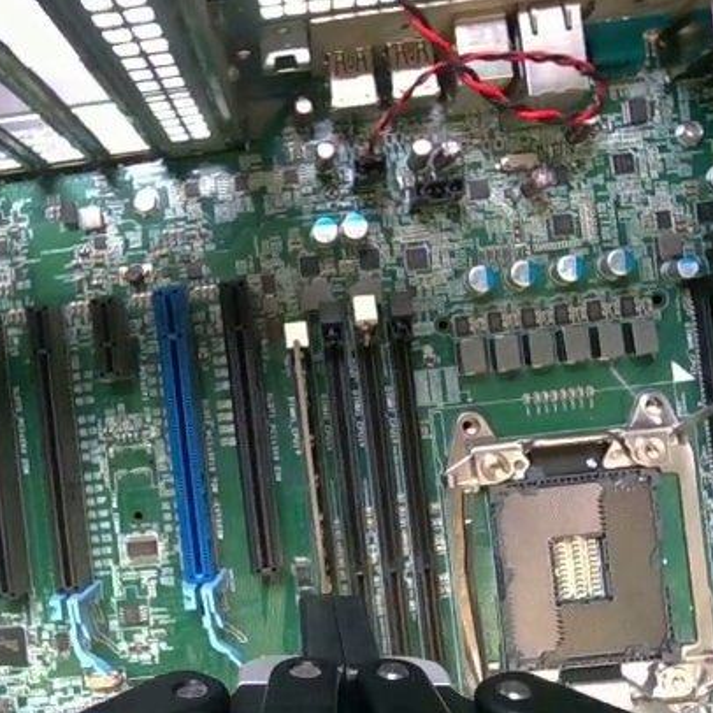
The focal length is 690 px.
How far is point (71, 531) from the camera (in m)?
0.216
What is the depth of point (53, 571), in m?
0.217
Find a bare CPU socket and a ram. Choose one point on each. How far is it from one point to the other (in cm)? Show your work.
Bare CPU socket: at (582, 554), depth ≈ 21.3 cm
Ram: at (311, 455), depth ≈ 21.4 cm
Offset across the image ≈ 8.9 cm
Depth offset = 21.4 - 21.3 = 0.1 cm
Straight-line distance = sqrt(offset across the image^2 + depth offset^2) = sqrt(8.9^2 + 0.1^2) = 8.9 cm
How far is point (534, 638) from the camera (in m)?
0.211
